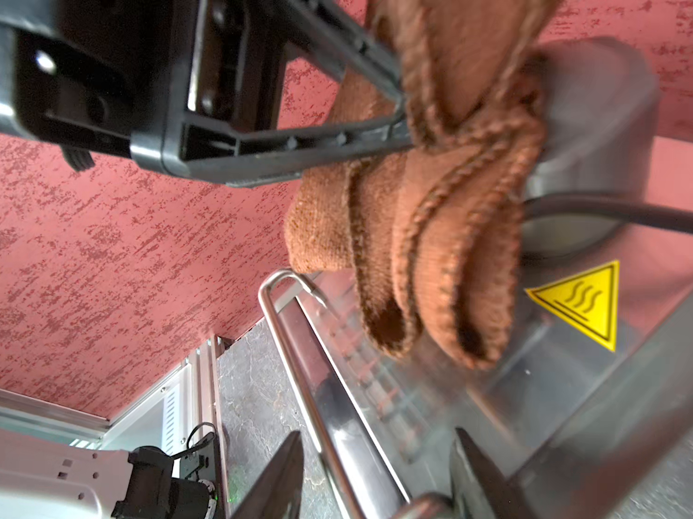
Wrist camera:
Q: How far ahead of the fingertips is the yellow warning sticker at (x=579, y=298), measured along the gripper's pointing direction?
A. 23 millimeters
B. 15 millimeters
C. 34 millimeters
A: C
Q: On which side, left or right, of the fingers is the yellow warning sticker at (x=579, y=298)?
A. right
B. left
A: A
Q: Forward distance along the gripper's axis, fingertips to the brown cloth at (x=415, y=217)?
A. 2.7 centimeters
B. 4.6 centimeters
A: A
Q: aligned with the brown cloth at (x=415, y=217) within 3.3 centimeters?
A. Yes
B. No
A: B
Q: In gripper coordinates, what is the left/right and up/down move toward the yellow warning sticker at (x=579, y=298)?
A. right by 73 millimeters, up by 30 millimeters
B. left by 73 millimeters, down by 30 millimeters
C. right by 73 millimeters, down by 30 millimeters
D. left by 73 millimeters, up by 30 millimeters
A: A
